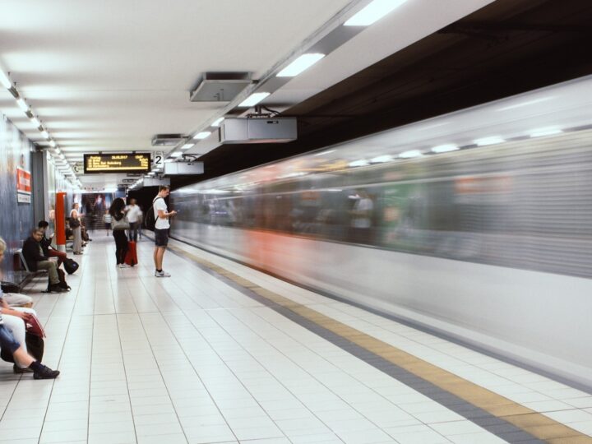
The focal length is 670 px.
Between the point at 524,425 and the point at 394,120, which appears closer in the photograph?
the point at 524,425

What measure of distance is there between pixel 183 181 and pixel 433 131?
3412 centimetres

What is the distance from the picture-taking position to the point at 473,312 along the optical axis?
595 cm

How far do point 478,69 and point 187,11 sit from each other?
19.6 ft

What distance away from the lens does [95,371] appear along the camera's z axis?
216 inches

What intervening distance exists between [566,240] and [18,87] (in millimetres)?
7430

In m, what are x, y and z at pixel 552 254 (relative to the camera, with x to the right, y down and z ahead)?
(1.87, 0.24, 4.91)

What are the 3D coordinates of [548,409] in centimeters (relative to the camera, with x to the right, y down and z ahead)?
(159, 119, 425)

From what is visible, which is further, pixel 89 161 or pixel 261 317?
pixel 89 161

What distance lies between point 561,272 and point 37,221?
13.5 m

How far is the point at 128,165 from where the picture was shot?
1806 cm

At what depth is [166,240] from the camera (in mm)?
12469

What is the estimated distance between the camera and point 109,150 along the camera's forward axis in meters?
19.1

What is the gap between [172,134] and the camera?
50.2 feet

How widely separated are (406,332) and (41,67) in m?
5.23

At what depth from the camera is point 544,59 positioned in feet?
32.6

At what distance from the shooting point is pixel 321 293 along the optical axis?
9.86 m

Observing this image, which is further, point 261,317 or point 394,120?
point 394,120

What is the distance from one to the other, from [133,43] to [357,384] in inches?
168

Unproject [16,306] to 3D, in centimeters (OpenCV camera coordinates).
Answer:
(-270, 81, 651)

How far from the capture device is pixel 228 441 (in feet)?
12.5

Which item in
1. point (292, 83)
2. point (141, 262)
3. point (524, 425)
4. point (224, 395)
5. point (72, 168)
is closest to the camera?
point (524, 425)

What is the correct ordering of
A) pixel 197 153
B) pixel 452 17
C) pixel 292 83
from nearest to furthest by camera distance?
pixel 452 17, pixel 292 83, pixel 197 153
